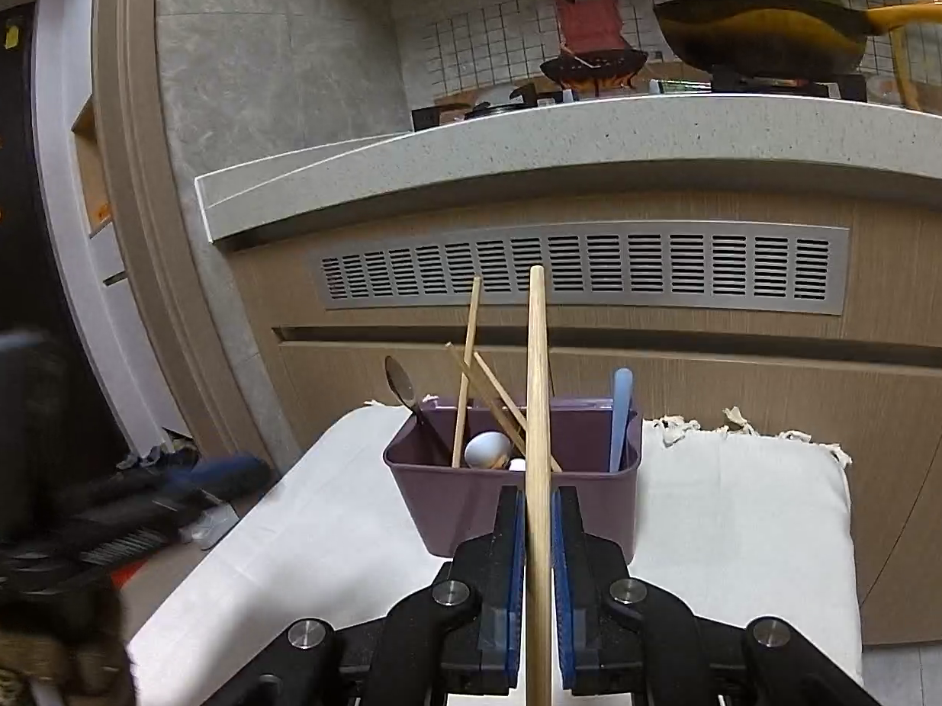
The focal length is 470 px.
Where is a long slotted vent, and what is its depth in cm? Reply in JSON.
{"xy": [585, 271], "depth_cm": 43.0}
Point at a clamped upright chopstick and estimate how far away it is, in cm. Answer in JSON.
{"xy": [537, 470], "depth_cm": 13.8}
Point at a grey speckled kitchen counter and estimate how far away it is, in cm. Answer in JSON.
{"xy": [615, 142], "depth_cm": 33.8}
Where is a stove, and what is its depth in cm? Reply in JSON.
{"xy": [783, 81], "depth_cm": 44.0}
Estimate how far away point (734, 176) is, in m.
0.338
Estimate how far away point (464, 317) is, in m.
0.505
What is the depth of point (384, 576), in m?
0.364
